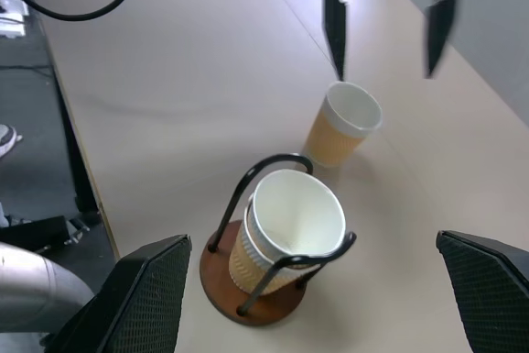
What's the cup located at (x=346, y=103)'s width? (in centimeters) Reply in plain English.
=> The cup located at (x=346, y=103) measures 5.9 cm across.
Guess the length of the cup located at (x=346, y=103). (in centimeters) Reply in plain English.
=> The longest measurement of the cup located at (x=346, y=103) is around 10.1 cm.
